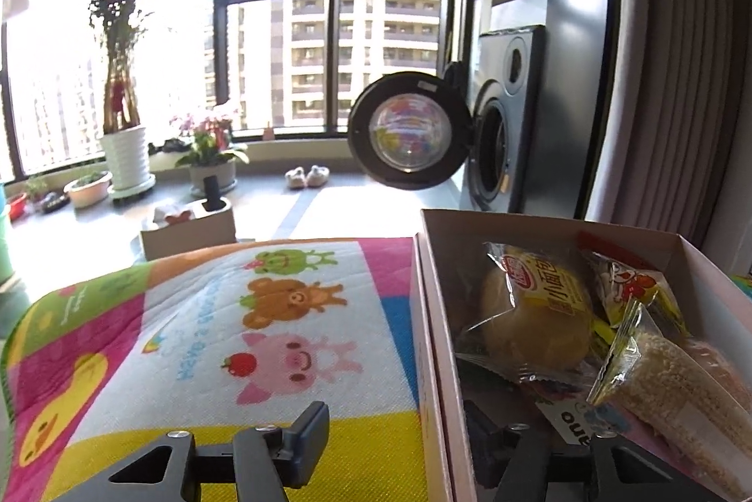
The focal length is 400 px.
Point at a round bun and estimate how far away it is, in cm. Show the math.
Position in the image: (531, 334)
Edges: (511, 367), (542, 303)
Size in the image = sqrt((542 - 511)^2 + (367 - 303)^2) = 71 px
Actual size: about 3.3 cm
Depth = focal length * actual size / size in the image = 400 * 3.3 / 71 = 18.6 cm
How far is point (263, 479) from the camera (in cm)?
7.4
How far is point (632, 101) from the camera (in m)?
0.544
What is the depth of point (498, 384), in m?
0.189
